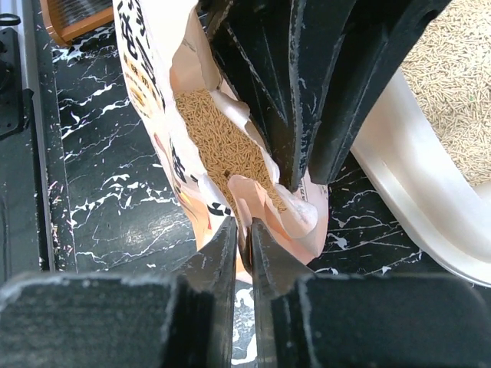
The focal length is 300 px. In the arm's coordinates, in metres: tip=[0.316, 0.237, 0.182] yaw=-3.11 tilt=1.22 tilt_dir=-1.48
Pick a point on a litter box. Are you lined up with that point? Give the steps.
Litter box: pixel (443, 214)
Spot straight below the gripper: (244, 226)
Gap right in the image ≈ 0.124 m
Gap up in the image ≈ 0.018 m
Image right, in the arm's axes = (cos(yaw), sin(yaw)) = (cos(-3.11), sin(-3.11)) = (-1.000, -0.032)
Image up, in the arm's axes = (-sin(yaw), cos(yaw)) = (0.032, -1.000)
Move = gap right × image right + gap up × image up = 0.124 × (-1.000, -0.032) + 0.018 × (0.032, -1.000) = (-0.123, -0.022) m
Target = tip + move = (0.316, 0.237) + (-0.123, -0.022) = (0.193, 0.215) m
Length of the move = √((-0.123)² + (-0.022)²) = 0.125 m
Lined up (within 0.02 m)? 0.125 ≥ 0.02, so no
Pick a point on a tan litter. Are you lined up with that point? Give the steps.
Tan litter: pixel (447, 67)
Spot straight below the gripper: (244, 226)
Gap right in the image ≈ 0.187 m
Gap up in the image ≈ 0.183 m
Image right, in the arm's axes = (cos(yaw), sin(yaw)) = (cos(-3.11), sin(-3.11)) = (-1.000, -0.032)
Image up, in the arm's axes = (-sin(yaw), cos(yaw)) = (0.032, -1.000)
Move = gap right × image right + gap up × image up = 0.187 × (-1.000, -0.032) + 0.183 × (0.032, -1.000) = (-0.181, -0.189) m
Target = tip + move = (0.316, 0.237) + (-0.181, -0.189) = (0.135, 0.048) m
Length of the move = √((-0.181)² + (-0.189)²) = 0.262 m
Lined up (within 0.02 m)? 0.262 ≥ 0.02, so no
